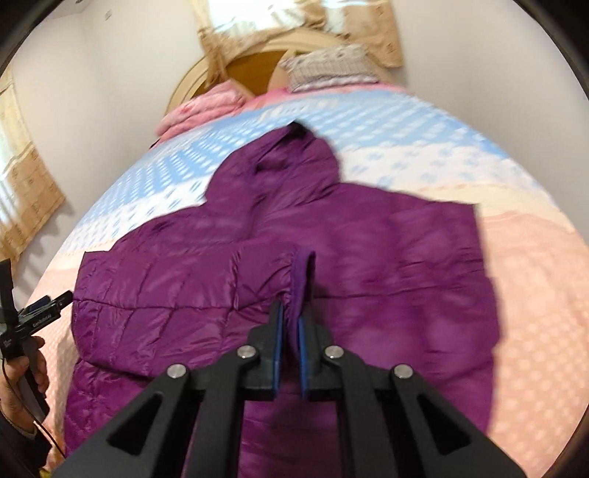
- Quick one: depth of the spot at [300, 85]?
A: 692 mm
B: 1080 mm
- B
- So how far is the spot at [300, 85] from the spot at [387, 214]?
A: 2754 mm
B: 1273 mm
- B
- Between the spot at [387, 214] and the spot at [262, 363], which is at greater depth?
A: the spot at [262, 363]
B: the spot at [387, 214]
- B
- Does the spot at [292, 74] lie farther from the camera than the spot at [441, 335]?
A: No
B: Yes
- B
- For this photo, is the spot at [458, 368] or the spot at [364, 380] closer to the camera?
A: the spot at [458, 368]
B: the spot at [364, 380]
- B
- Could you work out the distance between the spot at [292, 74] and the spot at [364, 380]?
A: 855 mm
B: 1553 mm
- B
